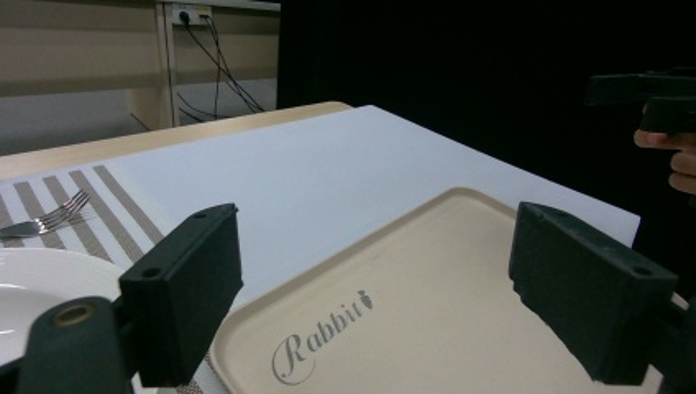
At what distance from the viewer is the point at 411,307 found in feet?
0.97

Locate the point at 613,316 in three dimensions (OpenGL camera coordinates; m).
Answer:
(0.051, -0.023, -0.068)

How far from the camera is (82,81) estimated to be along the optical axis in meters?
1.10

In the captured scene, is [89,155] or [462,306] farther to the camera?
[89,155]

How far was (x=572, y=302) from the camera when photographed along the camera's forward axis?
0.08 meters

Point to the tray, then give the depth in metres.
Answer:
(458,271), 0.345 metres

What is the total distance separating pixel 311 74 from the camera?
1432mm

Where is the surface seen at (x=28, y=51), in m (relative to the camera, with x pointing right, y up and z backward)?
(-0.878, 0.400, -0.973)

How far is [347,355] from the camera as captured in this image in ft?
0.82

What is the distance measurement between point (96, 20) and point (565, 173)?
4.603 ft

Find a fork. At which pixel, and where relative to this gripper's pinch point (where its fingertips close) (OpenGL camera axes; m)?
(50, 217), offset (-0.277, -0.011, -0.203)

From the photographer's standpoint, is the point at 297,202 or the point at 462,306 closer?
the point at 462,306

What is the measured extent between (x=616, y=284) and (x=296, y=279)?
0.814 ft

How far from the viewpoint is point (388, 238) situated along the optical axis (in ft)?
1.21

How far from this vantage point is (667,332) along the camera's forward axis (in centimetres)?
6.3

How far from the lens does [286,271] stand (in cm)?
31.2

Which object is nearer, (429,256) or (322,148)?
(429,256)

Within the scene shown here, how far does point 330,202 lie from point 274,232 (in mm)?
85

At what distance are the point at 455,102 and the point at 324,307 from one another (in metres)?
0.93
